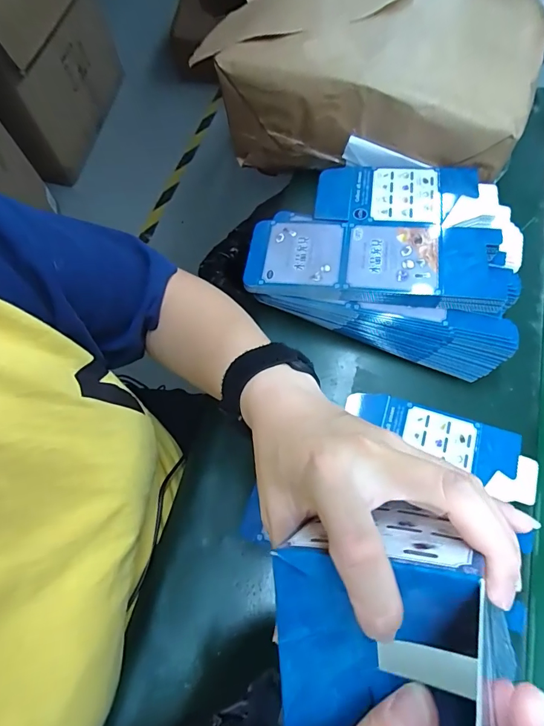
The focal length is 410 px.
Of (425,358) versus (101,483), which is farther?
(425,358)

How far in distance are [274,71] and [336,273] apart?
22.6cm

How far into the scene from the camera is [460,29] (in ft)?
1.406

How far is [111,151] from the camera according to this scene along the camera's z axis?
1.337 m

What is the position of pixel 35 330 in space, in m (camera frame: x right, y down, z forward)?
(-0.124, -0.018, 0.228)

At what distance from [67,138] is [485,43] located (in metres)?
1.501

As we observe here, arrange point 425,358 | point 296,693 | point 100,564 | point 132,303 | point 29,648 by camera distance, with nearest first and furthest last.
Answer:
point 296,693, point 29,648, point 100,564, point 132,303, point 425,358

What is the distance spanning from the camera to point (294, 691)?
168 millimetres

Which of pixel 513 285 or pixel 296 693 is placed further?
pixel 513 285

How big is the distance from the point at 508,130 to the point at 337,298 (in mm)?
225

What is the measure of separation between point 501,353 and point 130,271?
32.4 centimetres

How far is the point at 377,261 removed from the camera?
376 millimetres

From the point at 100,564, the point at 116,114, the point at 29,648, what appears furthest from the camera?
the point at 116,114

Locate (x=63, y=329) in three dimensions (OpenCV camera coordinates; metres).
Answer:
(-0.117, -0.020, 0.244)

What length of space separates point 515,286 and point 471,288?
0.064m

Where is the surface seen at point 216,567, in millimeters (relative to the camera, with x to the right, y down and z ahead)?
(-44, 171, 349)

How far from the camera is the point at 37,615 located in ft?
0.704

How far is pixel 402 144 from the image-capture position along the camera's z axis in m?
0.409

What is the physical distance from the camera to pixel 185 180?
4.533 feet

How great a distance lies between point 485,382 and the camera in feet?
1.293

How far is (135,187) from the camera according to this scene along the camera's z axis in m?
1.357

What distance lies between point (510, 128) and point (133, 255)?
14.23 inches
